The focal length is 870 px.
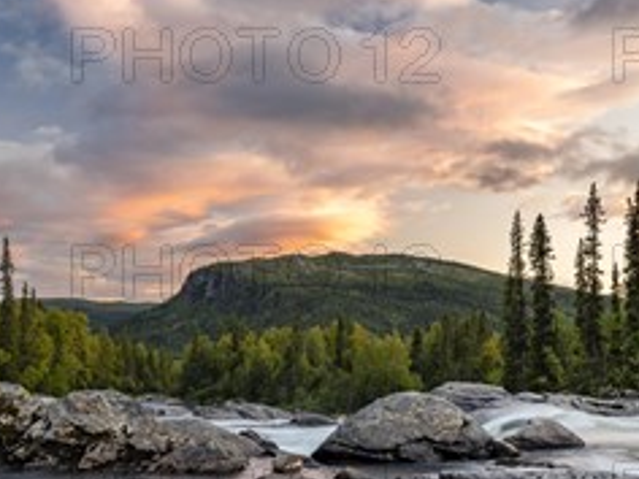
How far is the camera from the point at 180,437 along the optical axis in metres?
15.8

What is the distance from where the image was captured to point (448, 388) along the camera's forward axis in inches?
1682

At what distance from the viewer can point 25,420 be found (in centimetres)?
1587

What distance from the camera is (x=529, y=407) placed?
33619 millimetres

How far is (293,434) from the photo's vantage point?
2784cm

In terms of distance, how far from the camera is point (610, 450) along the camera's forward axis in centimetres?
1999

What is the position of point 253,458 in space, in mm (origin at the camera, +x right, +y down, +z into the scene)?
(-1287, 4282, 16480)

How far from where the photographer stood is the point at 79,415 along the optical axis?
52.5 ft

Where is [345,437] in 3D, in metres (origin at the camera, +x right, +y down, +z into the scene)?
(0.53, 4.11, 17.57)

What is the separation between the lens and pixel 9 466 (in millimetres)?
15377

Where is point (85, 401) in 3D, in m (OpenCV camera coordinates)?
(-4.50, 3.16, 16.51)

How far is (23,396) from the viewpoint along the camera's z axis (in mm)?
16577
